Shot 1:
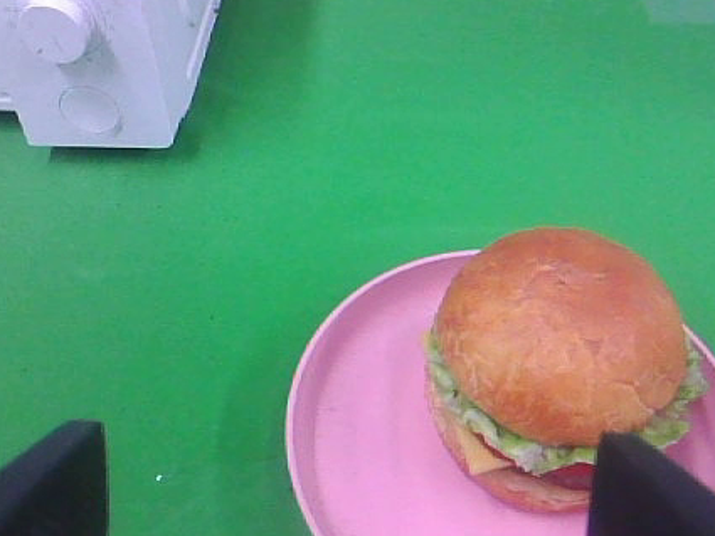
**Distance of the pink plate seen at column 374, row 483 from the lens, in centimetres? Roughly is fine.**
36 cm

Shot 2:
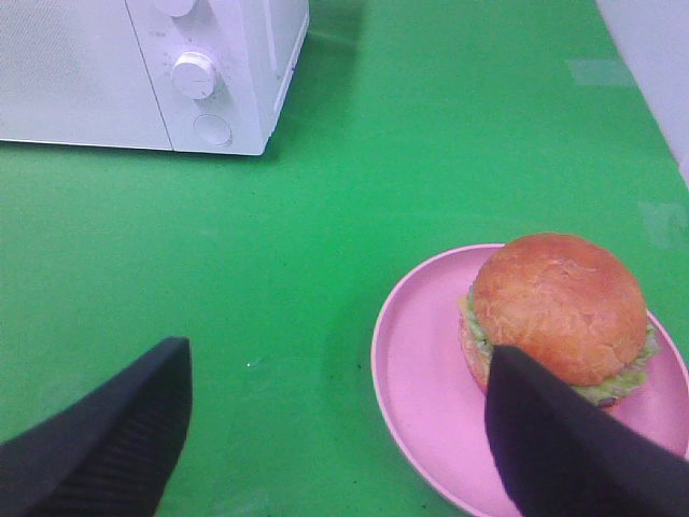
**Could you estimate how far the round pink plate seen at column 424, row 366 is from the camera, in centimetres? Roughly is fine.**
38 cm

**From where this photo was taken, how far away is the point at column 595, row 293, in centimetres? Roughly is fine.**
28 cm

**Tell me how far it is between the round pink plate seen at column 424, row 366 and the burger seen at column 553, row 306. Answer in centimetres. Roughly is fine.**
12 cm

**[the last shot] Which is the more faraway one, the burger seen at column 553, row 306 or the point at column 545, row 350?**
the burger seen at column 553, row 306

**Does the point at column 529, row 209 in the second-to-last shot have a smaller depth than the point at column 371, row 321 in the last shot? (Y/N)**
N

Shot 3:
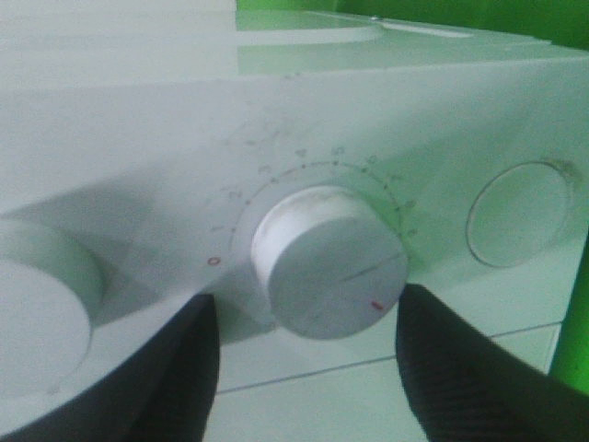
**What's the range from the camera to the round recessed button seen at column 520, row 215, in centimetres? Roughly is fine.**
14 cm

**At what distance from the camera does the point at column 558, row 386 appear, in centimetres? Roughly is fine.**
7 cm

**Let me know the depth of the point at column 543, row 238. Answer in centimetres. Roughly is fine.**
14 cm

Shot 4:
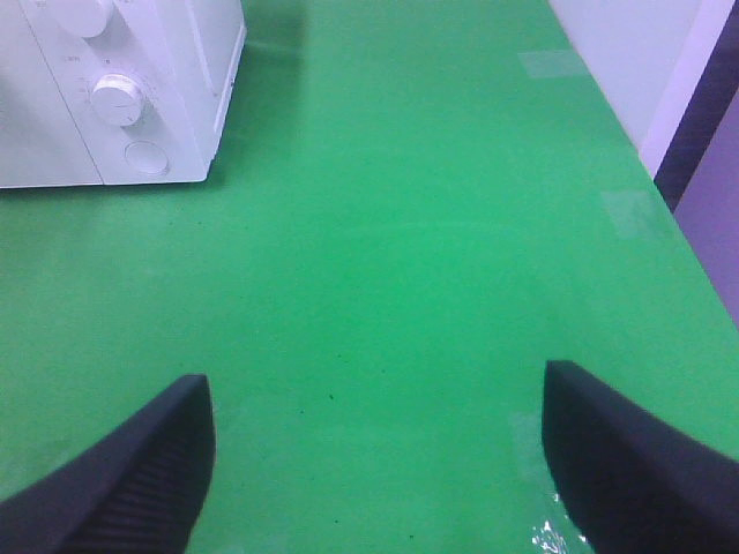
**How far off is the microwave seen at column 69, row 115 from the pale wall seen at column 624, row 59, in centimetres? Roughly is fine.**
52 cm

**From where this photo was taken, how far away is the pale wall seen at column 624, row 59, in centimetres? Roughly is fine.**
59 cm

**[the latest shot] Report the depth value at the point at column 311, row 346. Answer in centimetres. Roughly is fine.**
42 cm

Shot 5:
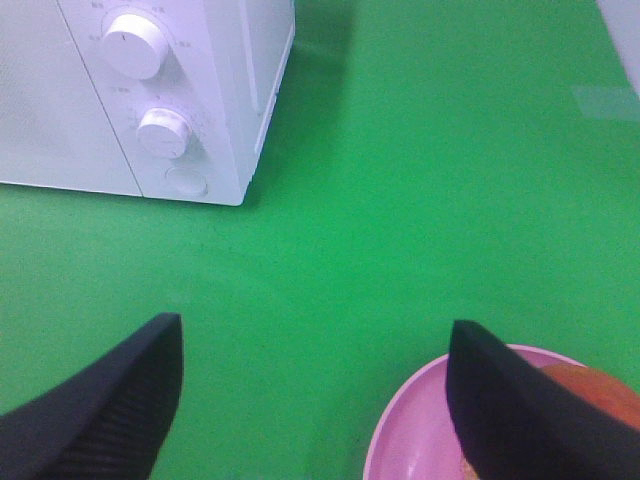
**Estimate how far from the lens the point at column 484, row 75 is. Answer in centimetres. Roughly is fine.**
56 cm

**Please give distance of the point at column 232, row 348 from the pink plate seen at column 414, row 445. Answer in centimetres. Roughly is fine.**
15 cm

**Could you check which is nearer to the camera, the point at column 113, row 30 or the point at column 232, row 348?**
the point at column 113, row 30

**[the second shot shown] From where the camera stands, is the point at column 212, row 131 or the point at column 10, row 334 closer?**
the point at column 10, row 334

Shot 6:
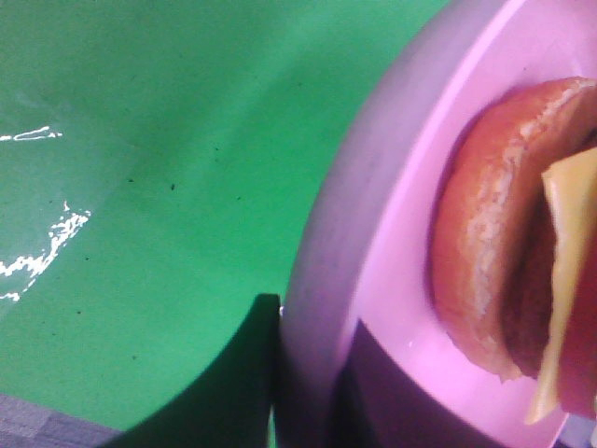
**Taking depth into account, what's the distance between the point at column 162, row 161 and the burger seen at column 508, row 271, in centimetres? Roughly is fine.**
18 cm

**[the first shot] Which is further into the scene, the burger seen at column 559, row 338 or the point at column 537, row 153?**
the point at column 537, row 153

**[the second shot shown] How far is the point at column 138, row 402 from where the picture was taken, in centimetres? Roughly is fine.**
9 cm

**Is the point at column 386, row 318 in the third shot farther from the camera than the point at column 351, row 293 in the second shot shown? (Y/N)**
N

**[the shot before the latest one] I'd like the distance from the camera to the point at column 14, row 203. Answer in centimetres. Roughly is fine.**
49 cm

